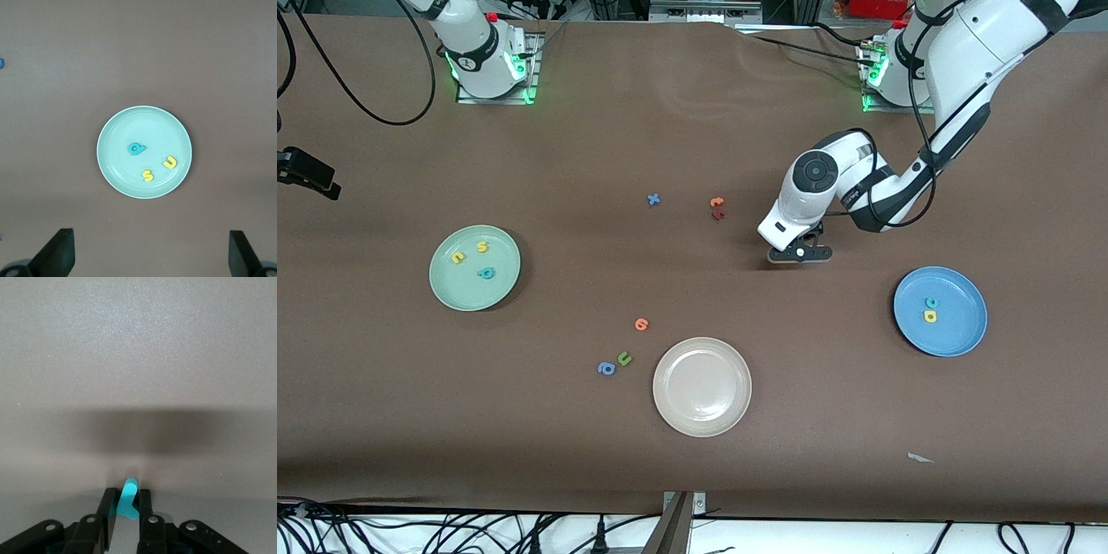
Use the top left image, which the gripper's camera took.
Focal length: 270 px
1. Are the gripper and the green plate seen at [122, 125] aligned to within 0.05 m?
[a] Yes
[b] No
[b] No
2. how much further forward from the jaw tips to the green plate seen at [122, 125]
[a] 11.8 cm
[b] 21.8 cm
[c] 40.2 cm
[c] 40.2 cm
